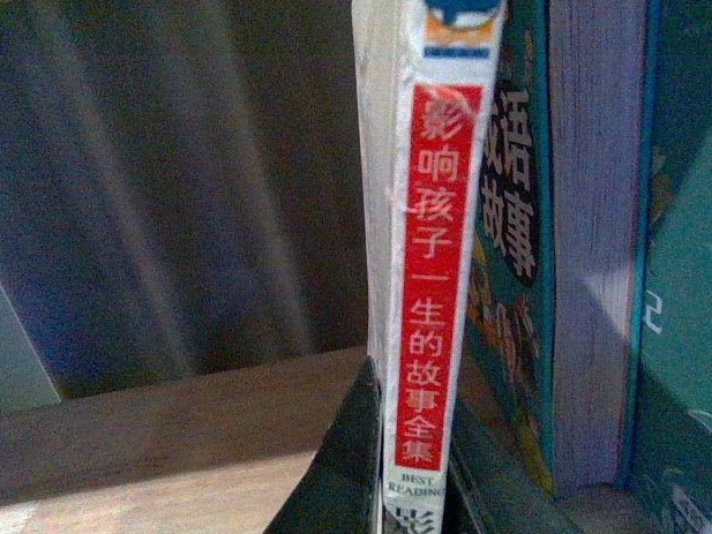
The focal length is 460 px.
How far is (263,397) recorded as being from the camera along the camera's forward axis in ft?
1.325

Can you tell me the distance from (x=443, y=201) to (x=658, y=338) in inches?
6.93

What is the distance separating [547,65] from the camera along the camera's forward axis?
0.520 feet

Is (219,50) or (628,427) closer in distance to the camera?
(628,427)

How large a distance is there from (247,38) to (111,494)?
379 mm

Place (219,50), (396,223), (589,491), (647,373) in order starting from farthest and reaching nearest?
(219,50), (589,491), (647,373), (396,223)

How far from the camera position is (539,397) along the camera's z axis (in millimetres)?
218

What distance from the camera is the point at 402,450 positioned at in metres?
0.065

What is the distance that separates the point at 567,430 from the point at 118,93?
17.40 inches

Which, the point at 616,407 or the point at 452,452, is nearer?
the point at 452,452

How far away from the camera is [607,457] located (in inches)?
8.92

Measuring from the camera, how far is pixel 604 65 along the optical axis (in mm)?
160

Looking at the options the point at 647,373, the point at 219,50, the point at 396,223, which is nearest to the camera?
the point at 396,223

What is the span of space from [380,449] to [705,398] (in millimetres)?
158

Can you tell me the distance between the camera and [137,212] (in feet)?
1.482

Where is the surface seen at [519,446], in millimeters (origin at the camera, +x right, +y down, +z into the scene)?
(97, 106, 268)

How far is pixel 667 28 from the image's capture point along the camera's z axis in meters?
0.151

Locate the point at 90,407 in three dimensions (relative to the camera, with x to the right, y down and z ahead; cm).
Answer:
(-26.5, 14.0, 45.1)

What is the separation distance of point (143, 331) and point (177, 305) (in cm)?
4.9

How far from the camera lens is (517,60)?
0.173 meters

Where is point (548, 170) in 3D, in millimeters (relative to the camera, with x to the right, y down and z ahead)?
(71, -36, 171)

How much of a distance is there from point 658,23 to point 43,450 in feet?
1.639

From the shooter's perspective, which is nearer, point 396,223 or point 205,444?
point 396,223
